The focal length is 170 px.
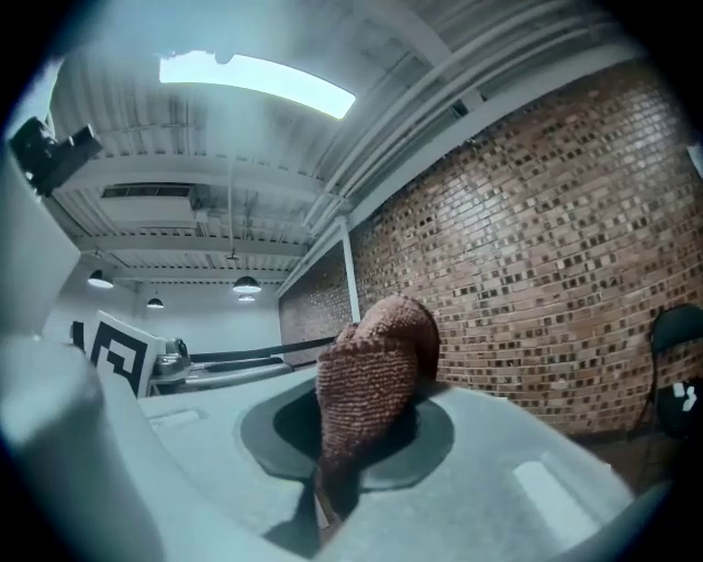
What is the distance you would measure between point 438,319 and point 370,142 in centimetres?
192.6

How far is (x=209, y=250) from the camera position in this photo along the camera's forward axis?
2.545m

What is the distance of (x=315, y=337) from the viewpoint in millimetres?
3321

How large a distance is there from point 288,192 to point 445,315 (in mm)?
2094

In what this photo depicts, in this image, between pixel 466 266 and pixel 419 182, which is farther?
pixel 419 182

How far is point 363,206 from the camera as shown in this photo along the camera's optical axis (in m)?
2.074

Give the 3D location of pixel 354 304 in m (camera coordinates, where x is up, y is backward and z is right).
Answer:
(-0.248, -1.965, 0.007)

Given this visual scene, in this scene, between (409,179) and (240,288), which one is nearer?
(409,179)

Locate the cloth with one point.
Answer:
[374,357]

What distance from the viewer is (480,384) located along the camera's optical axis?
0.941m

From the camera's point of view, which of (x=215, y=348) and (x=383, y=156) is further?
(x=215, y=348)

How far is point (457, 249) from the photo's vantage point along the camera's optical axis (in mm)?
1149

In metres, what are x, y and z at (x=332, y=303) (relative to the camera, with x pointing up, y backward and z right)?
(-0.328, -2.740, -0.355)

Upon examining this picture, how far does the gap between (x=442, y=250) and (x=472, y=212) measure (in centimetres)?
38.3

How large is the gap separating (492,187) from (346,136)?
150.0 cm

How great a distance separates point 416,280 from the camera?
57.44 inches

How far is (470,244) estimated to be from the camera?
1.066 metres

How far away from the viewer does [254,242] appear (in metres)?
3.092
